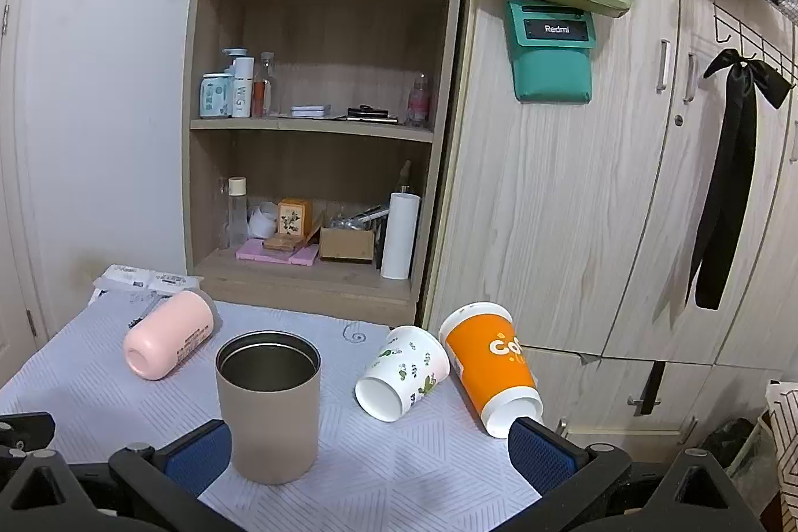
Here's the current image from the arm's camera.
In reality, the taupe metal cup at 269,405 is 7.0 cm wide.
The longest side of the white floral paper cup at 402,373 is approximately 9.8 cm.
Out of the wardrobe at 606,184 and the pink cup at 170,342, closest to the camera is the pink cup.
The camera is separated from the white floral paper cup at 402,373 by 38.3 cm.
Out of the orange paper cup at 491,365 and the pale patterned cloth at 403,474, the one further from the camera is the orange paper cup.
